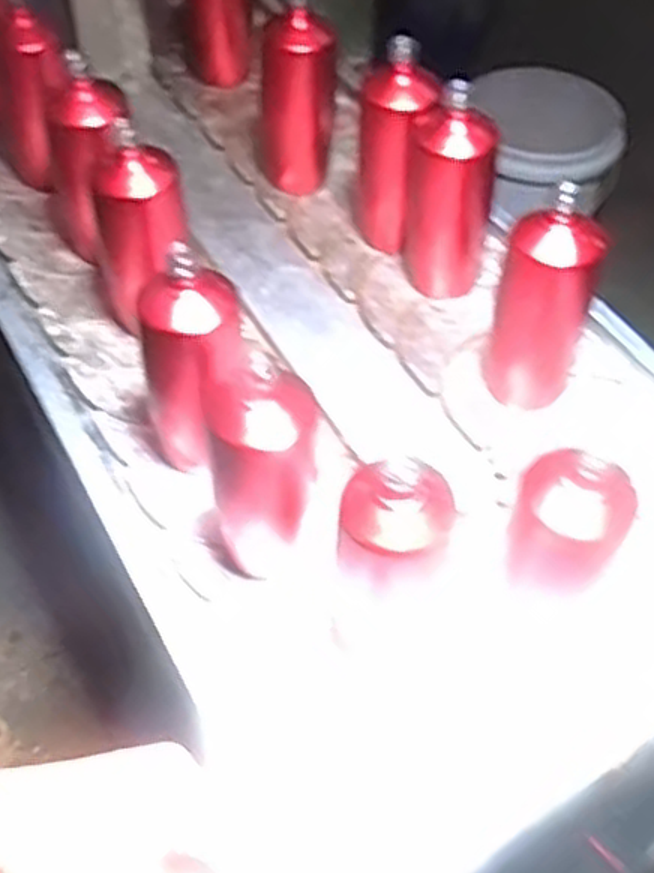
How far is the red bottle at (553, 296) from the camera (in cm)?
84.4
